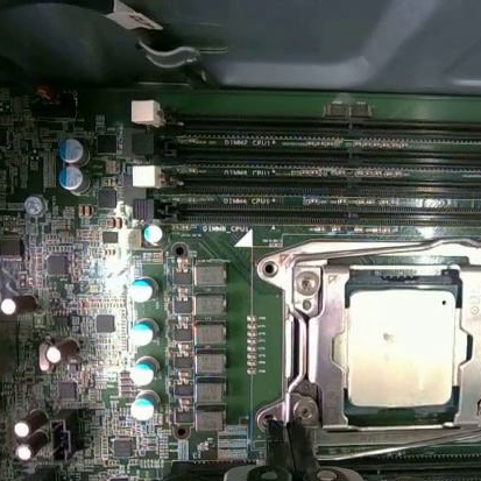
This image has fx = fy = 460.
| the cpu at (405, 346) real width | 40 mm |
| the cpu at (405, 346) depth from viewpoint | 166 mm |
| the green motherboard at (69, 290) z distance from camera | 166 mm |
